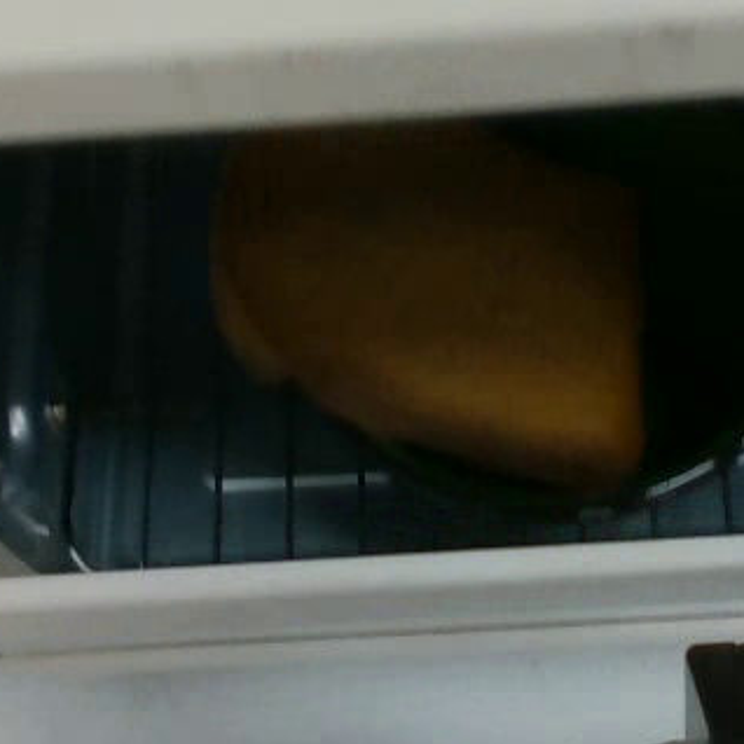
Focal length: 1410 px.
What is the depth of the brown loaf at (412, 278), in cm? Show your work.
Actual size ≈ 13.3 cm
Edge pixels: (213, 225), (638, 339)
Apparent size = √((638 − 213)² + (339 − 225)²) = 440 px
Distance = focal length × actual size / apparent size = 1410 × 13.3 / 440 = 42.6 cm
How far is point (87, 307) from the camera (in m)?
0.49
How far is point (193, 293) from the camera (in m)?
0.53
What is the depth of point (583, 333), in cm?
42.8
